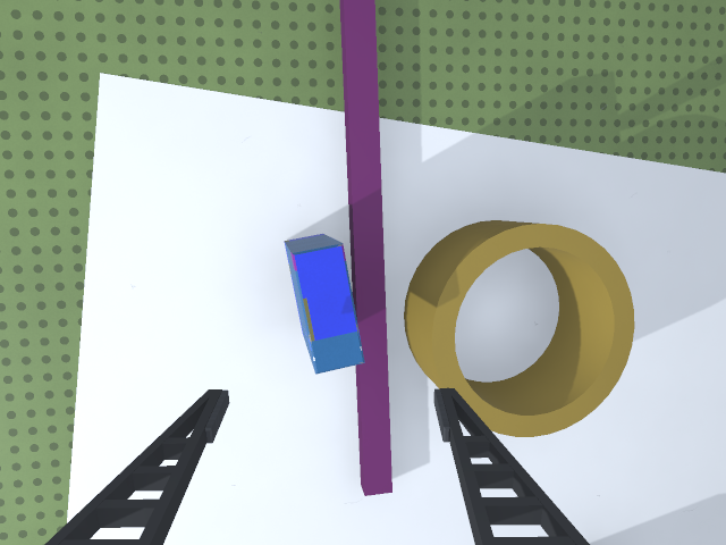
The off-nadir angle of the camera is 13 deg.
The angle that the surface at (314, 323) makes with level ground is 0 deg.
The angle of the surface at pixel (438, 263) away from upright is 0 deg.
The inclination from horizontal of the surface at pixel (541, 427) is 0 deg.
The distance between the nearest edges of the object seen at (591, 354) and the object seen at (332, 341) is 33 mm.
